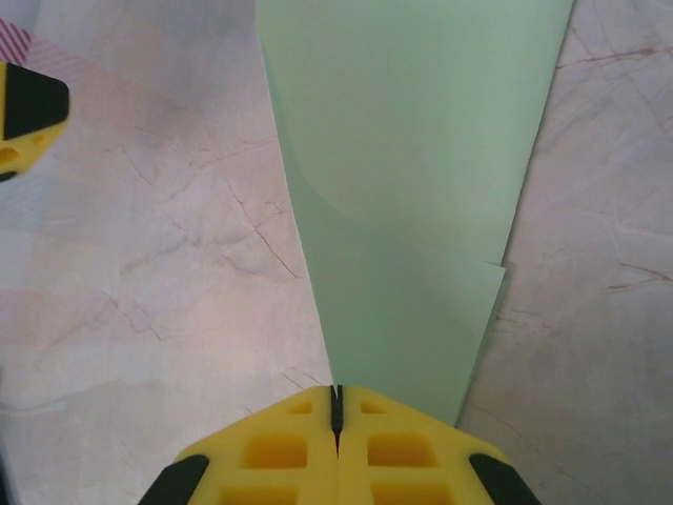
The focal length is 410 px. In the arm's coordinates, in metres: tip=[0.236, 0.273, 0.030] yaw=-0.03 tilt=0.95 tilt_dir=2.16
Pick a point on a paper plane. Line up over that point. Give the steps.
Paper plane: at (410, 211)
Going straight down, the gripper lands at: (387, 403)
Error right in the image ≈ 0.010 m
Error up in the image ≈ 0.051 m
Image right, in the arm's axes = (cos(yaw), sin(yaw)) = (cos(-0.03), sin(-0.03)) = (1.000, -0.030)
Image up, in the arm's axes = (-sin(yaw), cos(yaw)) = (0.030, 1.000)
Move = error right * image right + error up * image up = 0.010 * (1.000, -0.030) + 0.051 * (0.030, 1.000) = (0.012, 0.051) m
Target = tip + move = (0.236, 0.273) + (0.012, 0.051) = (0.248, 0.324) m
Length of the move = sqrt(0.012^2 + 0.051^2) = 0.052 m
Lined up before the move (within 0.02 m)? 0.052 >= 0.02, so no
